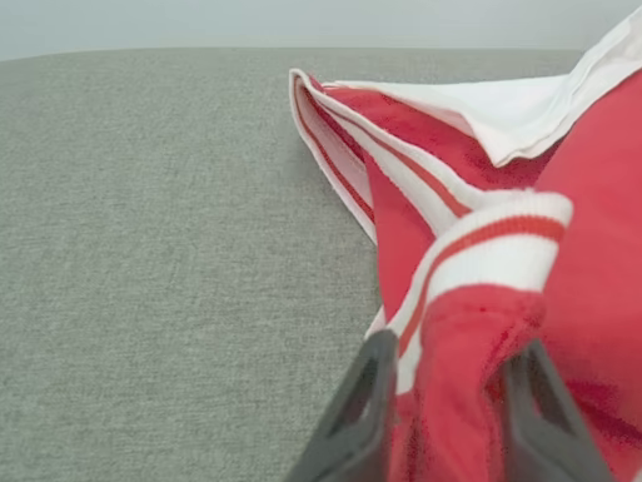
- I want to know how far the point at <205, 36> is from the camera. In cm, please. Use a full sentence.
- The z-distance from the camera to the point at <205, 36> is 56 centimetres.
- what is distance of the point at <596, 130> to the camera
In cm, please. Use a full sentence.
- The range from the camera to the point at <596, 130> is 20 centimetres.
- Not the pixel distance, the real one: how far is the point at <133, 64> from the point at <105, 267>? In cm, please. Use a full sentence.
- A straight line from the point at <133, 64> to the point at <105, 267> would be 19 centimetres long.
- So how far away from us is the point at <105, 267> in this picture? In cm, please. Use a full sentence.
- Seen from the camera, the point at <105, 267> lies at a depth of 23 centimetres.
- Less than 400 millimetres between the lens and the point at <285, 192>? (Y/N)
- Y
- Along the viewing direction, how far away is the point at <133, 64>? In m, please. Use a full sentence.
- The point at <133, 64> sits 0.38 metres from the camera.
